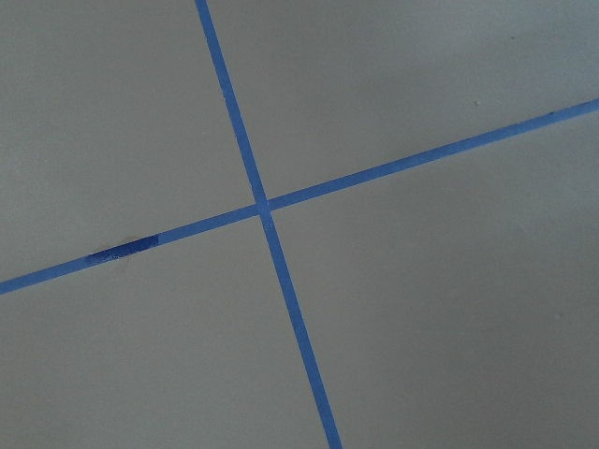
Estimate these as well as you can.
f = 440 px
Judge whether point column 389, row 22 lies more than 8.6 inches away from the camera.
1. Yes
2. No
1

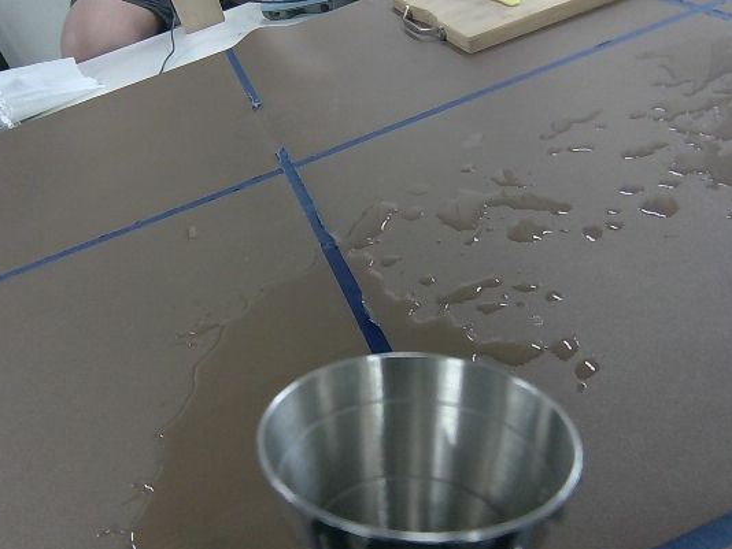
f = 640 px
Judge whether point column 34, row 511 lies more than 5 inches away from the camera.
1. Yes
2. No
1

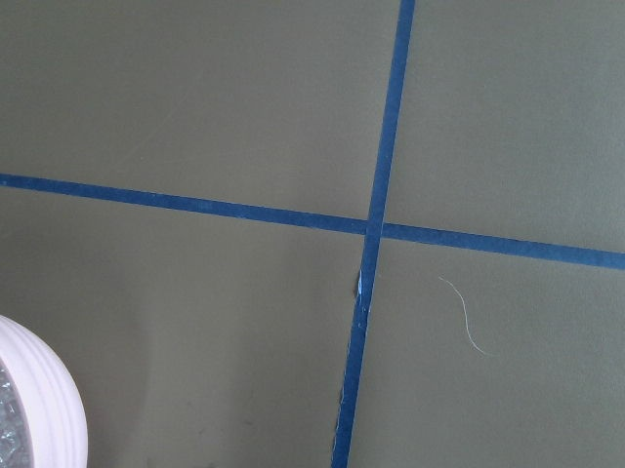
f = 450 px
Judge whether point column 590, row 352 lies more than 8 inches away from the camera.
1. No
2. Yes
2

